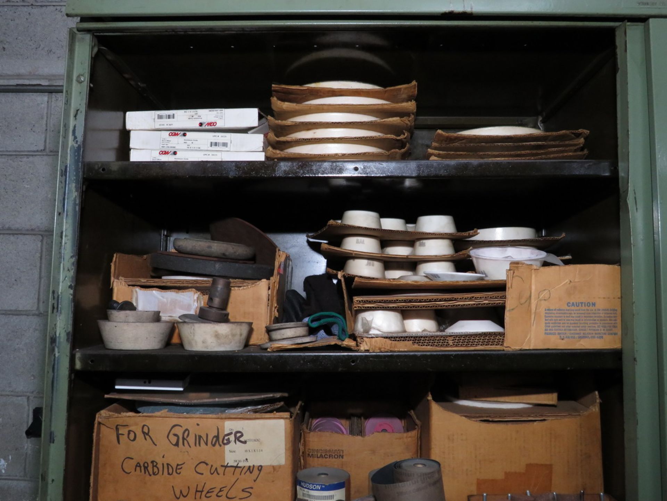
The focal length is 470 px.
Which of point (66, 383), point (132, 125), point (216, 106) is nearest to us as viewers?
point (66, 383)

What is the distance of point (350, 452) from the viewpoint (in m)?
1.15

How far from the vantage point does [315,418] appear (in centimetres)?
132

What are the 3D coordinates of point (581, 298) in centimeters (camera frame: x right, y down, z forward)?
(53, 10, 100)

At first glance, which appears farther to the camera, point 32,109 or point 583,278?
point 32,109

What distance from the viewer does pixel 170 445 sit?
1.03 meters

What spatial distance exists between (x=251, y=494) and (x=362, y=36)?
3.44 ft

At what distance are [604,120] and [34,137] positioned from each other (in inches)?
67.6

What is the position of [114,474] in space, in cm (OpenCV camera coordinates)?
(-48, 49, 103)

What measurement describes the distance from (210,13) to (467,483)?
118 centimetres

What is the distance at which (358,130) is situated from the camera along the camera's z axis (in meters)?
1.12

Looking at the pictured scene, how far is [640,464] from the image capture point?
941 millimetres

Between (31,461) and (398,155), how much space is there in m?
1.51

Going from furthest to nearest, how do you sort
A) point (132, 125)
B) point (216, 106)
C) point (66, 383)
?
point (216, 106)
point (132, 125)
point (66, 383)

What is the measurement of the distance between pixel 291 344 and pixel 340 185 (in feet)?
1.46

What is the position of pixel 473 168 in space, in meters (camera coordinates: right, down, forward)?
(0.31, -0.18, 1.03)

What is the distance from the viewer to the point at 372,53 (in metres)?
1.16

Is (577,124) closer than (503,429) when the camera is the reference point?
No

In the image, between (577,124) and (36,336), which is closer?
(577,124)

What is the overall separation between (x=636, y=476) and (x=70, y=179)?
1.32 m

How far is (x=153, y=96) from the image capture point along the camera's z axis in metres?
1.39

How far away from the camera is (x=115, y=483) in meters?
1.03

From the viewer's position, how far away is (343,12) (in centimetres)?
100
